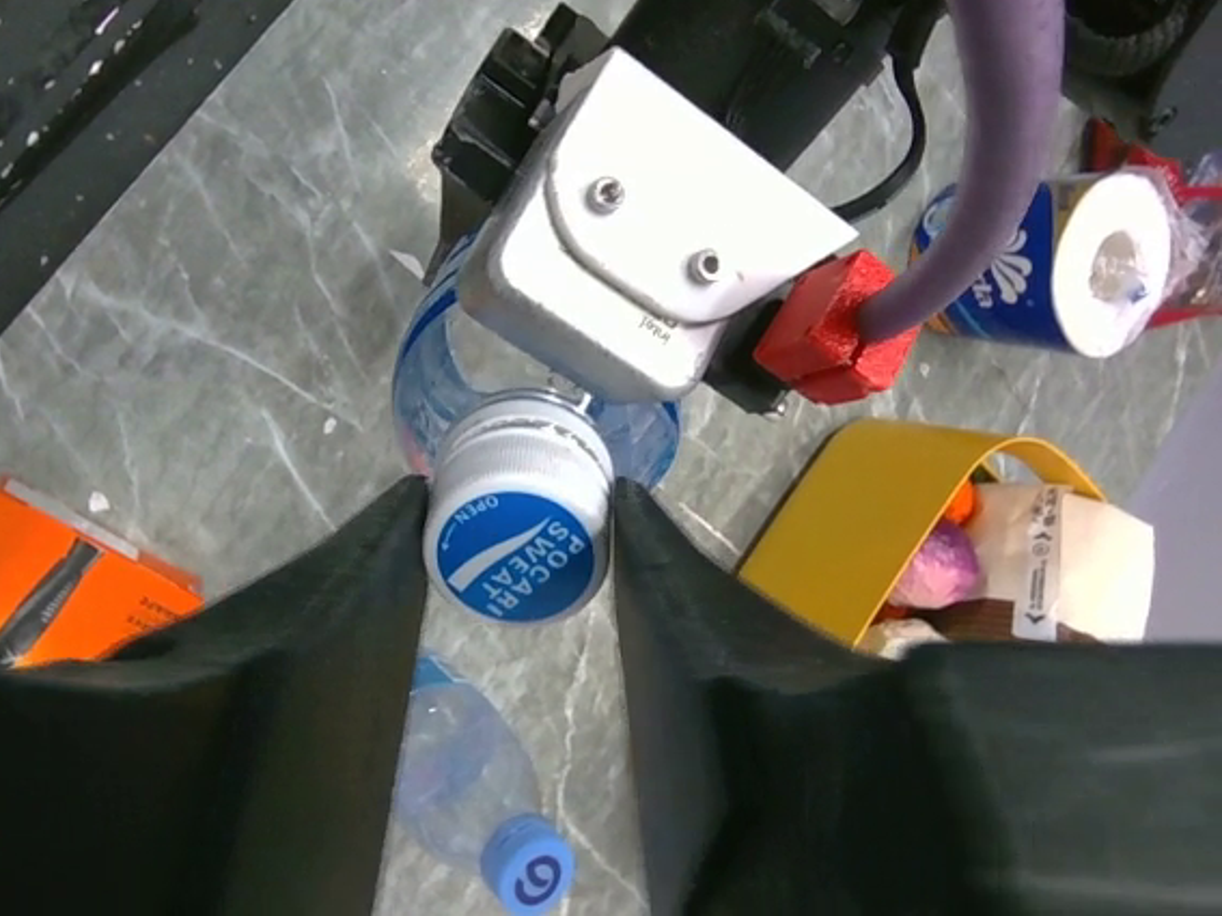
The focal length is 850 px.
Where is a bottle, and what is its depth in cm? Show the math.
Position in the image: (468, 807)
Edge pixels: (422, 844), (520, 746)
Size in pixels = √((520 − 422)² + (844 − 746)²) = 139 px
Real size ≈ 5.5 cm
Distance from the camera = focal length × real size / size in pixels = 850 × 5.5 / 139 = 33.6 cm
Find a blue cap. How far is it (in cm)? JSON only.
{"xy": [524, 863], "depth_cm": 31.0}
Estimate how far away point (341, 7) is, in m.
0.380
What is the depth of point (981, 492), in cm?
51.6
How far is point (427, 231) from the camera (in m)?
0.415
